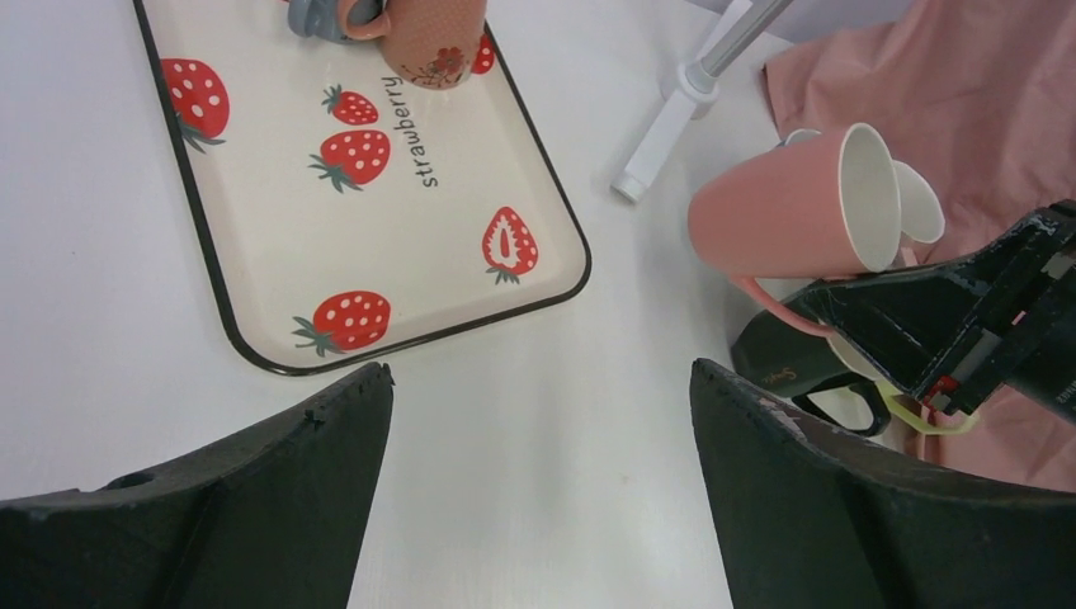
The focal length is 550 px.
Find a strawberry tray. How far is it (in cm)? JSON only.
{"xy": [254, 241], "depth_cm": 36.3}
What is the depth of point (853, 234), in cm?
31.9
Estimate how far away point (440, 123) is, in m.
0.453
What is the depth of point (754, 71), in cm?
65.1
